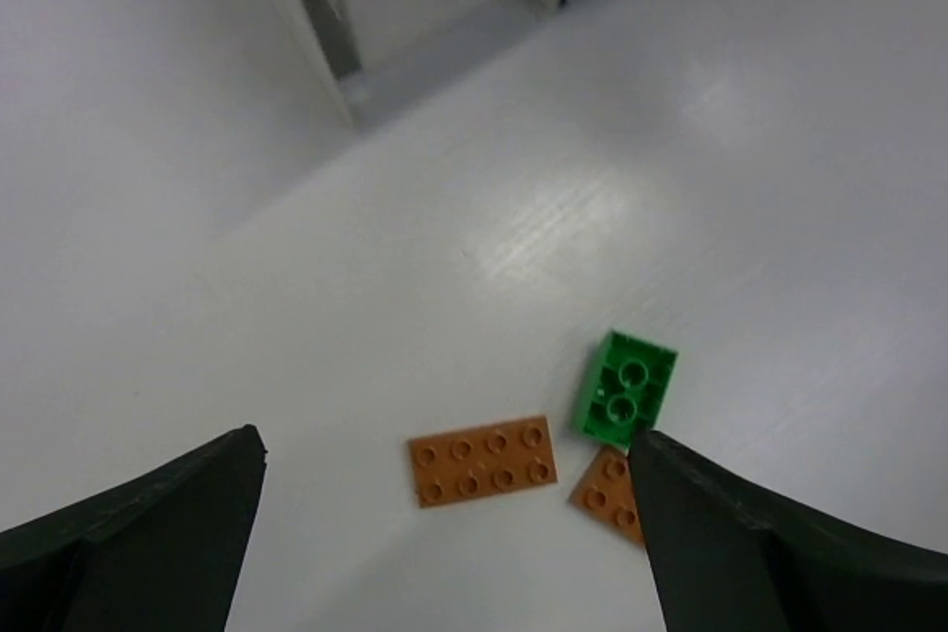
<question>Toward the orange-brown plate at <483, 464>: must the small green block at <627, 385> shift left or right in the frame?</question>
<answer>Left.</answer>
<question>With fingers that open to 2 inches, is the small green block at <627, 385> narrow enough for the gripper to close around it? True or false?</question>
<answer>True.</answer>
